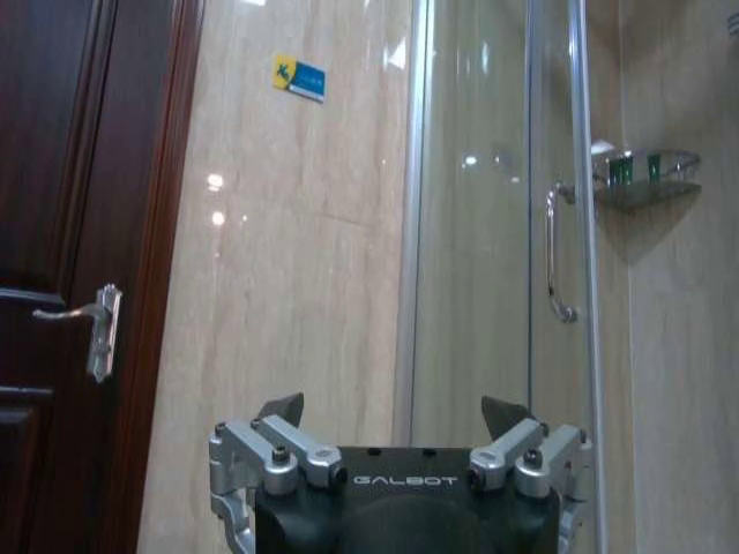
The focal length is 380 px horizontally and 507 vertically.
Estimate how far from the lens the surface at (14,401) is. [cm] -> 69.4
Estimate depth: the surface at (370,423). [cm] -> 85.0
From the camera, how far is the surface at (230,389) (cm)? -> 74.8
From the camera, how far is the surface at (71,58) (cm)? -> 79.1
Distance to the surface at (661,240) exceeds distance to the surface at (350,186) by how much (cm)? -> 28.8
